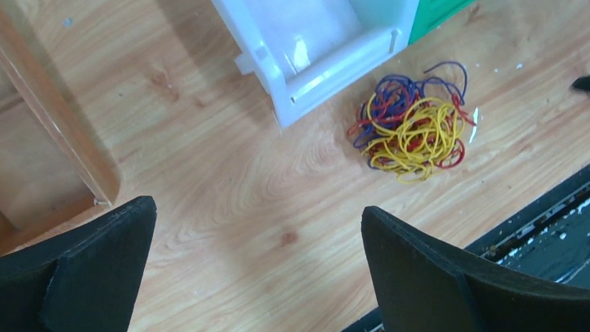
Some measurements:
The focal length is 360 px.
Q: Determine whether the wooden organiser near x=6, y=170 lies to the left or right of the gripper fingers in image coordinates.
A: left
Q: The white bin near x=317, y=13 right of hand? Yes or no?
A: Yes
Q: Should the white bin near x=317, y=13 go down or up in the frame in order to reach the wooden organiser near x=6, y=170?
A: down
